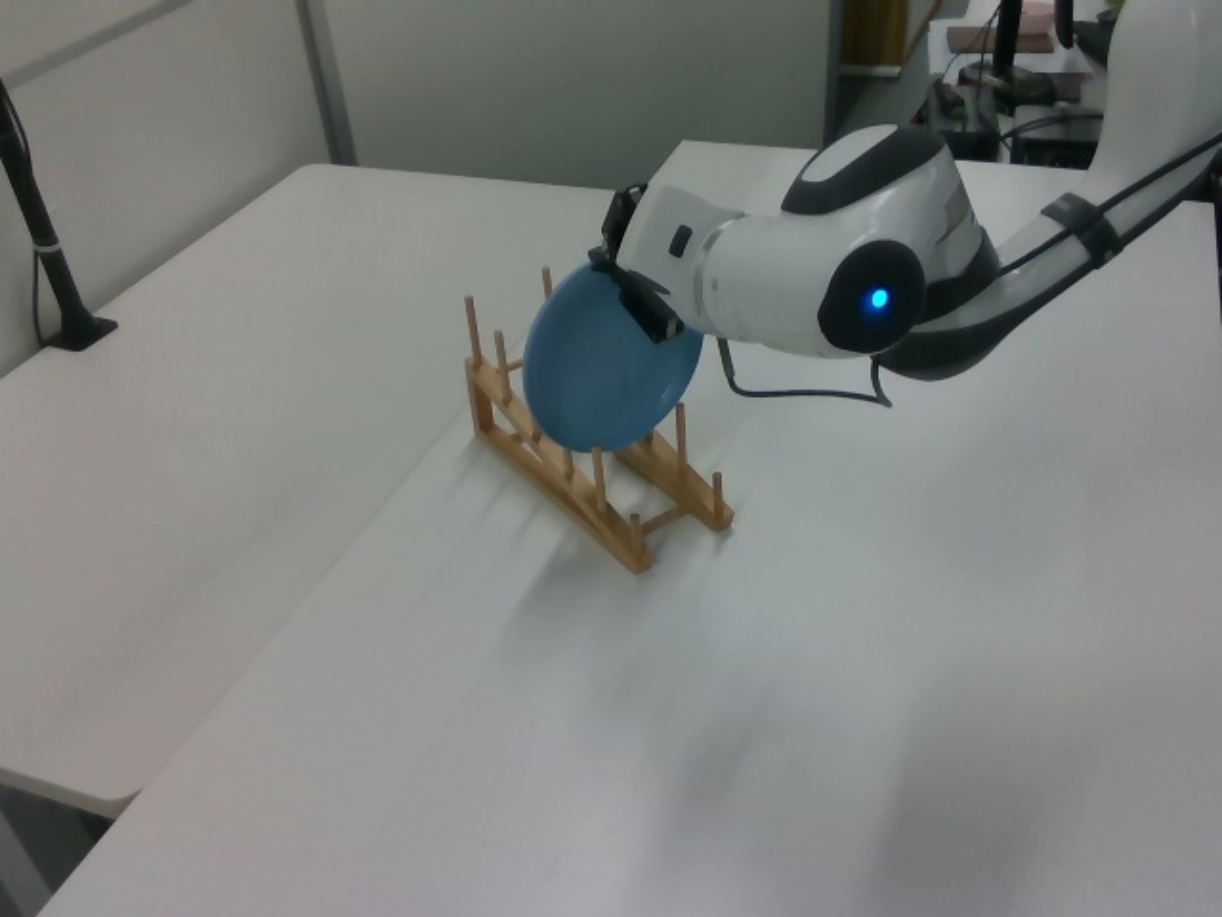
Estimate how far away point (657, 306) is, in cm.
87.2
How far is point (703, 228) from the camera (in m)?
0.791
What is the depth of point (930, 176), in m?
0.732
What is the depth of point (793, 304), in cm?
70.5
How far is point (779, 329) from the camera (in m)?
0.727
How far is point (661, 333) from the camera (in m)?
0.941
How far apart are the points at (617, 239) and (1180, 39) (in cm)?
42.3
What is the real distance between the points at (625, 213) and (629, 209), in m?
0.004
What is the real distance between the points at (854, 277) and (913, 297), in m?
0.045
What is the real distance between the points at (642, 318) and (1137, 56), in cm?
39.8
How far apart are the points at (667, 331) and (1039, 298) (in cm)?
28.7
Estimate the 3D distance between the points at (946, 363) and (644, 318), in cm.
25.9
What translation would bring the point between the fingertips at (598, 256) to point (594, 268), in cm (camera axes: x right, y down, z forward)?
-0.3, 1.2, -1.1
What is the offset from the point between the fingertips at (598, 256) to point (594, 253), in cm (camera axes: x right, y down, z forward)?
-0.3, 0.0, -1.9
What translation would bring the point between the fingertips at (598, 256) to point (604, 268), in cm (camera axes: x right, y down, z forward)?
0.5, 1.4, -2.7
